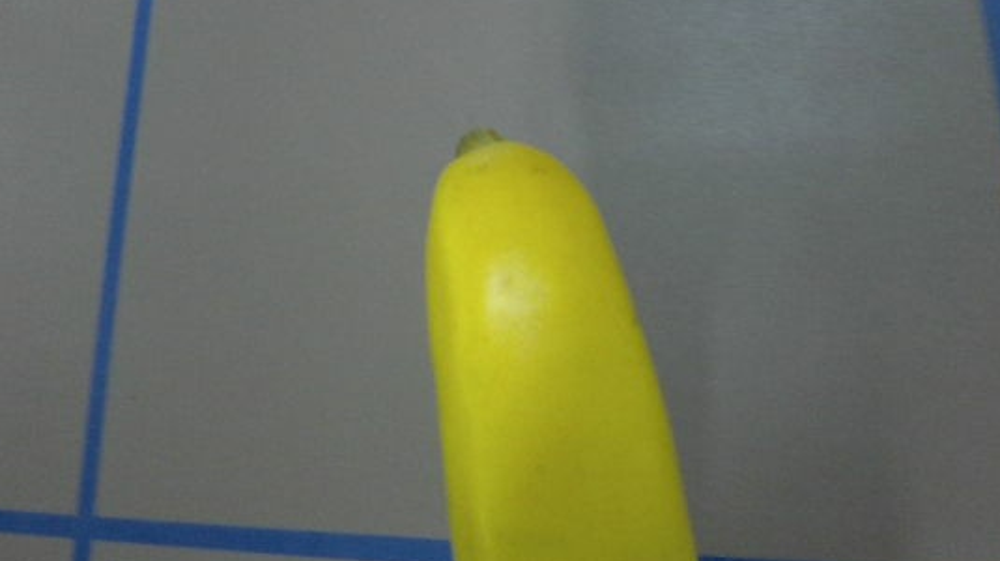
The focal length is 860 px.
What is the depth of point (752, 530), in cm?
31.0
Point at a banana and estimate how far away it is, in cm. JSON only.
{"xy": [572, 539], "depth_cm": 12.6}
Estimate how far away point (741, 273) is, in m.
0.332
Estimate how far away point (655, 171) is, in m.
0.352
